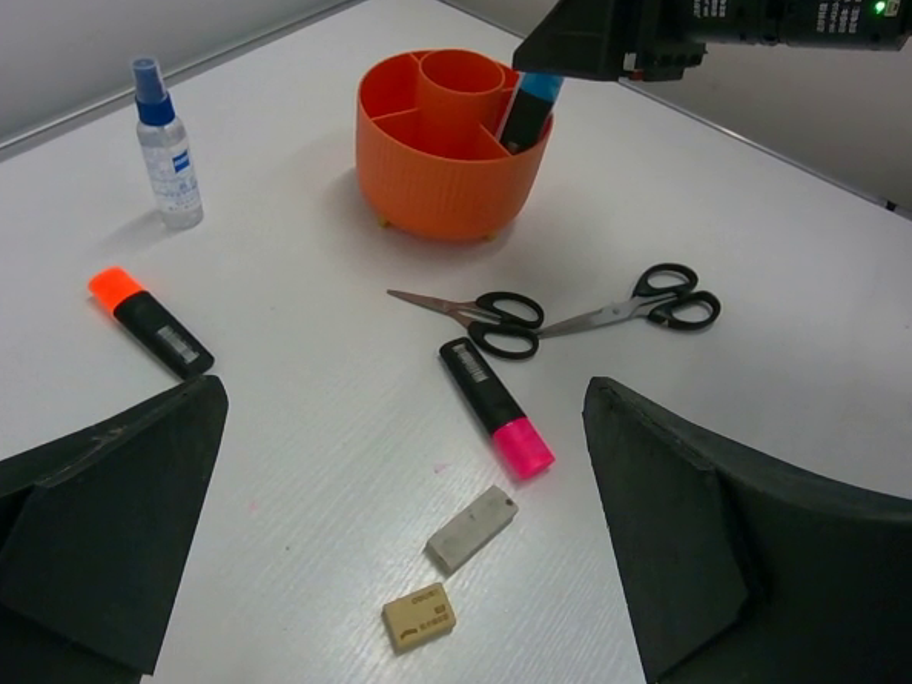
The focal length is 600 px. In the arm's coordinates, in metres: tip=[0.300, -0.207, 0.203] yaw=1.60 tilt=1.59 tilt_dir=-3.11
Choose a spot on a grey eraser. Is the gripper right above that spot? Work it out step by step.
Grey eraser: pixel (472, 527)
Spot straight below the gripper: (373, 617)
Error right in the image ~ 0.051 m
Error up in the image ~ 0.045 m
Image right, in the arm's axes = (cos(yaw), sin(yaw)) = (cos(1.60), sin(1.60)) = (-0.029, 1.000)
Image up, in the arm's axes = (-sin(yaw), cos(yaw)) = (-1.000, -0.029)
Move = error right * image right + error up * image up = 0.051 * (-0.029, 1.000) + 0.045 * (-1.000, -0.029) = (-0.046, 0.050) m
Target = tip + move = (0.300, -0.207) + (-0.046, 0.050) = (0.254, -0.157) m
Length of the move = sqrt((-0.046)**2 + 0.050**2) = 0.068 m
Lined up (within 0.02 m)? 0.068 >= 0.02, so no
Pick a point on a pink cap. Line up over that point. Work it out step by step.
Pink cap: pixel (522, 448)
Spot straight below the gripper: (373, 617)
Error right in the image ~ 0.084 m
Error up in the image ~ 0.094 m
Image right, in the arm's axes = (cos(yaw), sin(yaw)) = (cos(1.60), sin(1.60)) = (-0.029, 1.000)
Image up, in the arm's axes = (-sin(yaw), cos(yaw)) = (-1.000, -0.029)
Move = error right * image right + error up * image up = 0.084 * (-0.029, 1.000) + 0.094 * (-1.000, -0.029) = (-0.096, 0.081) m
Target = tip + move = (0.300, -0.207) + (-0.096, 0.081) = (0.204, -0.126) m
Length of the move = sqrt((-0.096)**2 + 0.081**2) = 0.126 m
Already lined up (within 0.02 m)? 0.126 >= 0.02, so no
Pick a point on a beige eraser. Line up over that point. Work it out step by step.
Beige eraser: pixel (419, 617)
Spot straight below the gripper: (373, 617)
Error right in the image ~ 0.023 m
Error up in the image ~ -0.003 m
Image right, in the arm's axes = (cos(yaw), sin(yaw)) = (cos(1.60), sin(1.60)) = (-0.029, 1.000)
Image up, in the arm's axes = (-sin(yaw), cos(yaw)) = (-1.000, -0.029)
Move = error right * image right + error up * image up = 0.023 * (-0.029, 1.000) + (-0.003) * (-1.000, -0.029) = (0.002, 0.023) m
Target = tip + move = (0.300, -0.207) + (0.002, 0.023) = (0.302, -0.184) m
Length of the move = sqrt(0.002**2 + 0.023**2) = 0.023 m
Already lined up (within 0.02 m)? 0.023 >= 0.02, so no
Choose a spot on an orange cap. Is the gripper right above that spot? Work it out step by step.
Orange cap: pixel (115, 288)
Spot straight below the gripper: (373, 617)
Error right in the image ~ -0.183 m
Error up in the image ~ 0.191 m
Image right, in the arm's axes = (cos(yaw), sin(yaw)) = (cos(1.60), sin(1.60)) = (-0.029, 1.000)
Image up, in the arm's axes = (-sin(yaw), cos(yaw)) = (-1.000, -0.029)
Move = error right * image right + error up * image up = -0.183 * (-0.029, 1.000) + 0.191 * (-1.000, -0.029) = (-0.186, -0.189) m
Target = tip + move = (0.300, -0.207) + (-0.186, -0.189) = (0.114, -0.396) m
Length of the move = sqrt((-0.186)**2 + (-0.189)**2) = 0.265 m
Lined up (within 0.02 m)? 0.265 >= 0.02, so no
